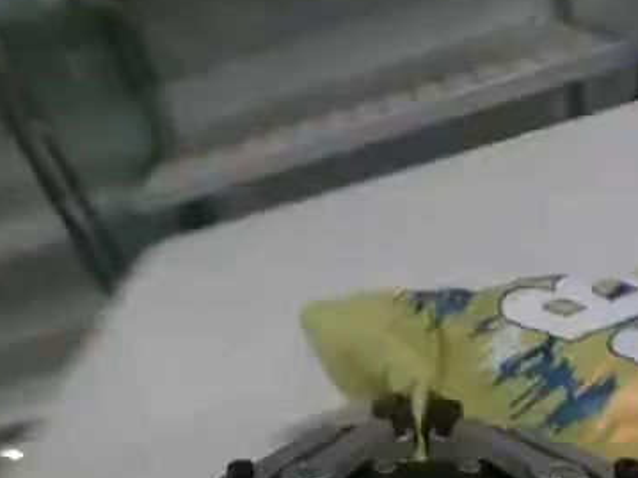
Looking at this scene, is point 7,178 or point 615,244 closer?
point 615,244

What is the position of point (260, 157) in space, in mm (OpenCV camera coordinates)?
(-99, -142, 1052)

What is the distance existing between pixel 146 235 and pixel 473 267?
862 mm

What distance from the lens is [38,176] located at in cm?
97.6

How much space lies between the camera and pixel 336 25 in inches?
51.38

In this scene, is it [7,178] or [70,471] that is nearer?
[70,471]

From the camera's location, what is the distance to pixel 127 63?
4.320 feet

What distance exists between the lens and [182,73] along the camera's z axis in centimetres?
136.1

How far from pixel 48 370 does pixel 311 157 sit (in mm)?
883

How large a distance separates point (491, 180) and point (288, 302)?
0.210 meters

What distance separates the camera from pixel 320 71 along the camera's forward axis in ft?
4.421

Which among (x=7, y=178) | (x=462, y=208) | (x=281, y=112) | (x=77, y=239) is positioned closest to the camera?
(x=462, y=208)

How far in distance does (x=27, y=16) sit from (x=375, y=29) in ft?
2.209

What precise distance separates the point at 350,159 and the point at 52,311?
88.5cm

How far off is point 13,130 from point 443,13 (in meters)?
0.875

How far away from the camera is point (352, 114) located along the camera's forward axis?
3.599 feet

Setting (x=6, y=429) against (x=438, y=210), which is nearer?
(x=438, y=210)

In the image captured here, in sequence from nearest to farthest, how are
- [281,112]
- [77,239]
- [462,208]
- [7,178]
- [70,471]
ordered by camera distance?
[70,471], [462,208], [77,239], [281,112], [7,178]

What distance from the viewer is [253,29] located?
131.6cm

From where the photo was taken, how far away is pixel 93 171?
3.386ft

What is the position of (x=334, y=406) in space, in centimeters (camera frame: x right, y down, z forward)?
(0.9, 9.0, 31.4)

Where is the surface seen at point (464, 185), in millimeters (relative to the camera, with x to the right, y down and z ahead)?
(129, -47, 510)

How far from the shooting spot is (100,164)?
1068 millimetres
